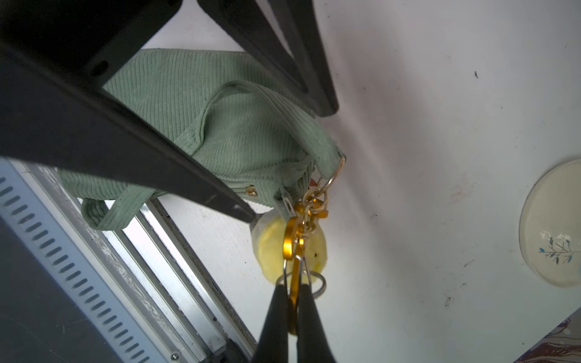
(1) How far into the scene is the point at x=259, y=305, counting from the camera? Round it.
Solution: It's 0.28 m away.
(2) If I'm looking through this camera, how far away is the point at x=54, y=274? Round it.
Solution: Its depth is about 0.24 m.
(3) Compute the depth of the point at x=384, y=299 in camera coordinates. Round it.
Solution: 0.31 m, roughly.
